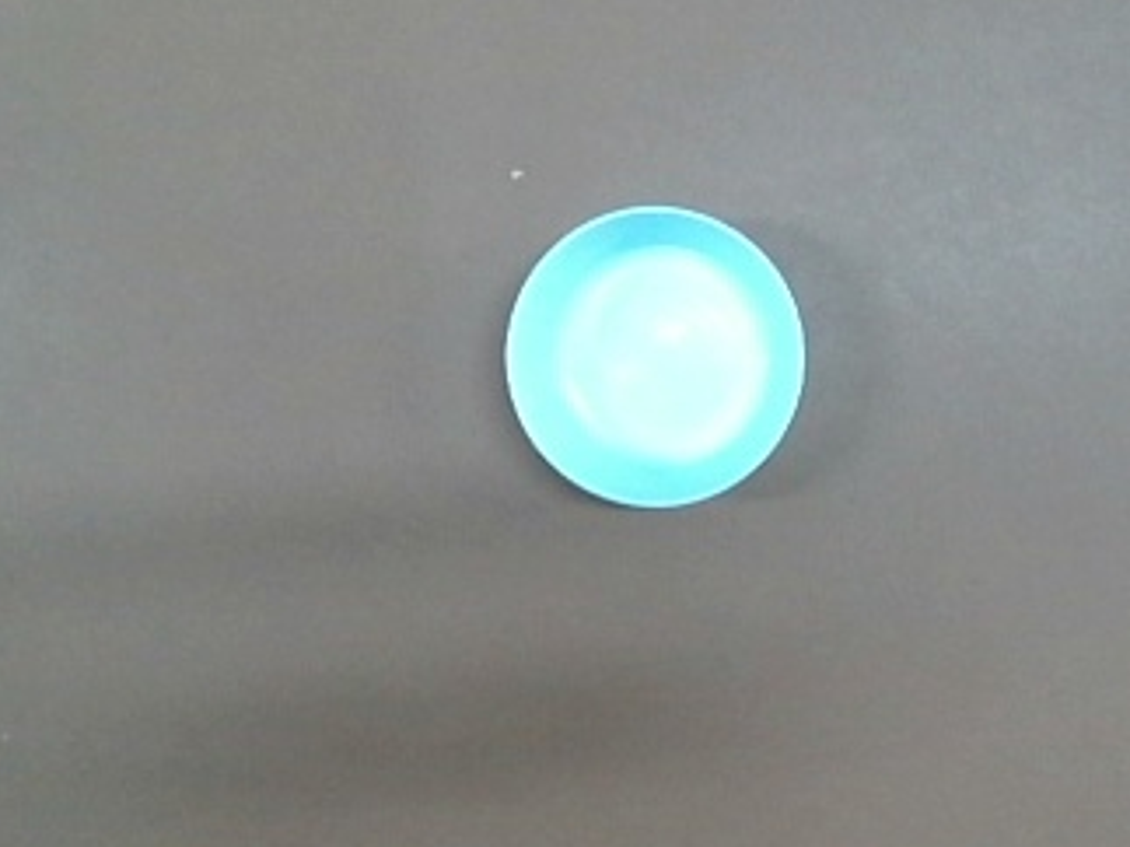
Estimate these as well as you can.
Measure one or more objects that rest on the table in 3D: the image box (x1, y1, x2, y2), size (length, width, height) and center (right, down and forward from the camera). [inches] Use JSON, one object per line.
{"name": "light blue bowl", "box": [507, 206, 805, 508], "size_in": [4.8, 4.8, 0.7], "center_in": [1.6, -1.1, 22.8]}

